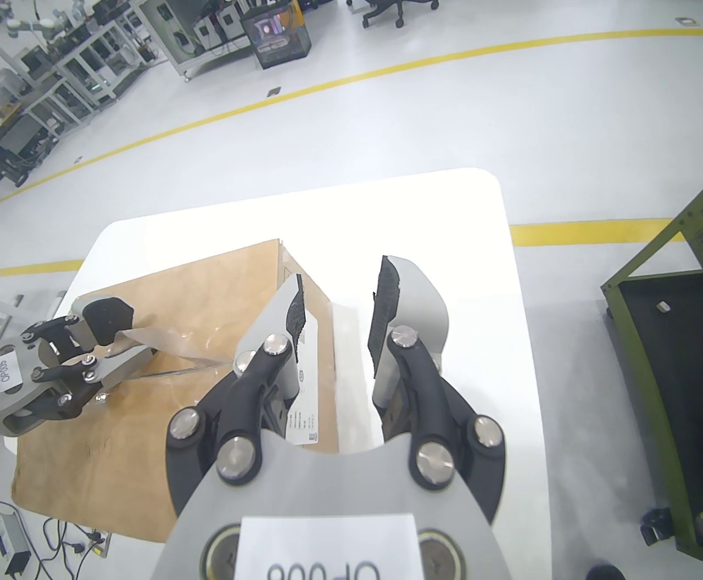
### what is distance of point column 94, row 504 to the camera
19 centimetres or so.

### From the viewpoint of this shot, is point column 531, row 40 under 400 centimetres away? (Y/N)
Y.

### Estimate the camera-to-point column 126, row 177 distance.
Estimated at 214 centimetres.

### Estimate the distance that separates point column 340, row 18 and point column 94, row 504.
Estimated: 351 centimetres.

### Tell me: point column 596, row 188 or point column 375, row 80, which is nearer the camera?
Point column 596, row 188 is closest.

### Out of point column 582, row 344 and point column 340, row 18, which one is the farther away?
Point column 340, row 18, I'd say.

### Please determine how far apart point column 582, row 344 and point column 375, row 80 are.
Close to 191 centimetres.

